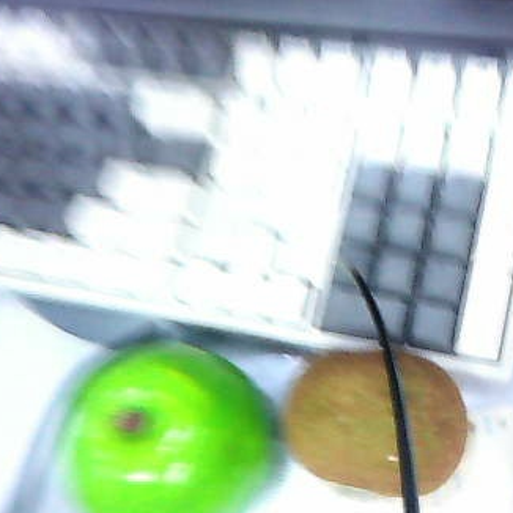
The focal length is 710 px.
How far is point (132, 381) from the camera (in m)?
0.260
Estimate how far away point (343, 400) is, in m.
0.257
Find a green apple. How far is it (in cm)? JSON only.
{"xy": [166, 438], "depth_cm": 24.9}
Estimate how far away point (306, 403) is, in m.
0.262
